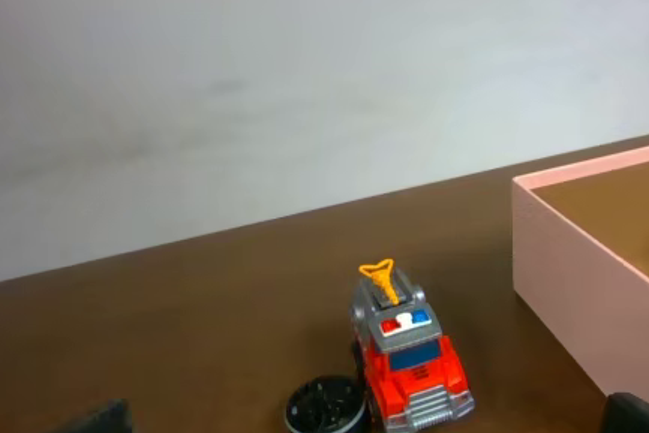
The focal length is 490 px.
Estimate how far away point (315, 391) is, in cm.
32.0
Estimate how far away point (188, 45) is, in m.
0.522
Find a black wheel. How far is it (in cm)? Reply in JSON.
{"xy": [327, 411], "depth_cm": 30.5}
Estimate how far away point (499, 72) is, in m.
0.601
